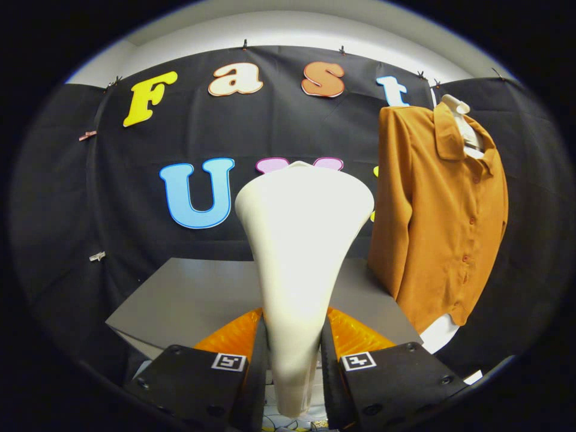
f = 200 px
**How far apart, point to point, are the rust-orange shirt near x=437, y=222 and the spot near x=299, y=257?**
about 31.8 centimetres

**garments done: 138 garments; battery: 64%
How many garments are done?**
138 garments are done.

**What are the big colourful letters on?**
The big colourful letters are on the black curtain at the back.

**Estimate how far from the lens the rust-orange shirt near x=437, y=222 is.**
about 28.3 centimetres

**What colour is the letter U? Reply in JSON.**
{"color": "blue"}

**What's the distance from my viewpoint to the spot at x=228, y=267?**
about 43.0 centimetres

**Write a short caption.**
A gripper holds a pale object in front of a hanging shirt and a dark curtain with bright letters.

